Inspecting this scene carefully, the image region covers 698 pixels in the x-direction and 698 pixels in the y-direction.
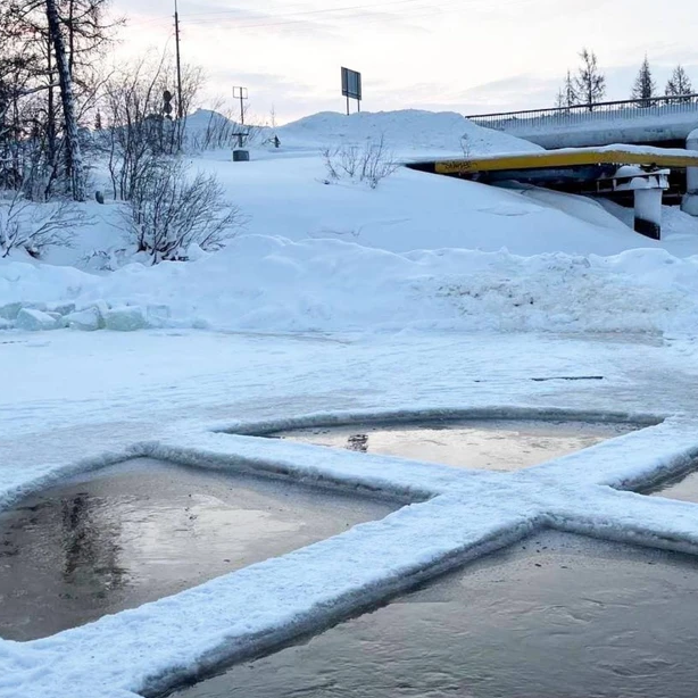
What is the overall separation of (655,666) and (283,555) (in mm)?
1804

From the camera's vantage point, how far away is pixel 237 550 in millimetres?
5084

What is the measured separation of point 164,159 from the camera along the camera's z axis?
23.4 meters

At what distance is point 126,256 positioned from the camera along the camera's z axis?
2165 centimetres

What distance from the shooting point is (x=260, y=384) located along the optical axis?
994cm

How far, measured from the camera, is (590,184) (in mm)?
34009

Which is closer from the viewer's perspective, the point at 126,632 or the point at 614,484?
the point at 126,632

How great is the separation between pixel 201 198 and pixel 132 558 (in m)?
17.1

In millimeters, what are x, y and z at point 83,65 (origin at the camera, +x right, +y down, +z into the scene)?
(-7120, -7613, 28481)

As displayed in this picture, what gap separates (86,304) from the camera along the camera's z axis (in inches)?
596

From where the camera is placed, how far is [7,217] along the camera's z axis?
72.1 ft

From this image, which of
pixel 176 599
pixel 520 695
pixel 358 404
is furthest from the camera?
pixel 358 404

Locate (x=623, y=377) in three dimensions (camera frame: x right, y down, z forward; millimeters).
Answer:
(2595, 273, 10038)

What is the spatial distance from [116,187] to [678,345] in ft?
59.8

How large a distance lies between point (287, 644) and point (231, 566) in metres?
0.93

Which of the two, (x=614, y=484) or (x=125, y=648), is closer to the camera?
(x=125, y=648)

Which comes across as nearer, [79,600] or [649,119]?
[79,600]

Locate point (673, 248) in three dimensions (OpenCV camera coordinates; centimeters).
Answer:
(874, -271, 2839)

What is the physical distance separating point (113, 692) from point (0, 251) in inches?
734

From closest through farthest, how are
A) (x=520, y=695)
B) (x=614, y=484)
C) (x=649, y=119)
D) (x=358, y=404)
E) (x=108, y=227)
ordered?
(x=520, y=695) < (x=614, y=484) < (x=358, y=404) < (x=108, y=227) < (x=649, y=119)

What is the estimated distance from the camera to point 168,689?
3.60 meters

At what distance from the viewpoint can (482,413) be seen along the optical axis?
8445 millimetres

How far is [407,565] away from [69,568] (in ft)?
5.05
